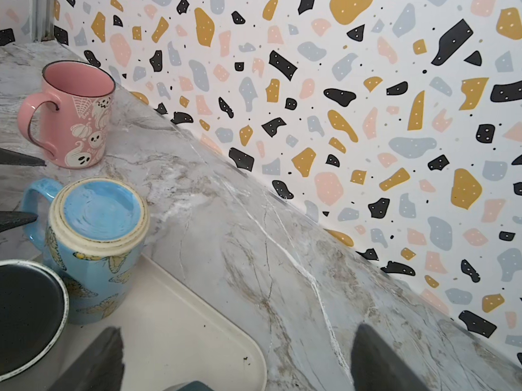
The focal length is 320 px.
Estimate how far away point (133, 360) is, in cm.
30.9
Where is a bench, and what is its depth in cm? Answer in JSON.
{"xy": [283, 262], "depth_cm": 48.6}
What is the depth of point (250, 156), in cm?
63.7
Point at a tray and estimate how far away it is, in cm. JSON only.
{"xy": [198, 321], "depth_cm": 36.2}
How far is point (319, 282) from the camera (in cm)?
48.5
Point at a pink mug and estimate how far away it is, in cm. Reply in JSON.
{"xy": [75, 115], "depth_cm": 40.6}
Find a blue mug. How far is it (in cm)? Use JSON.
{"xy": [98, 234], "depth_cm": 26.3}
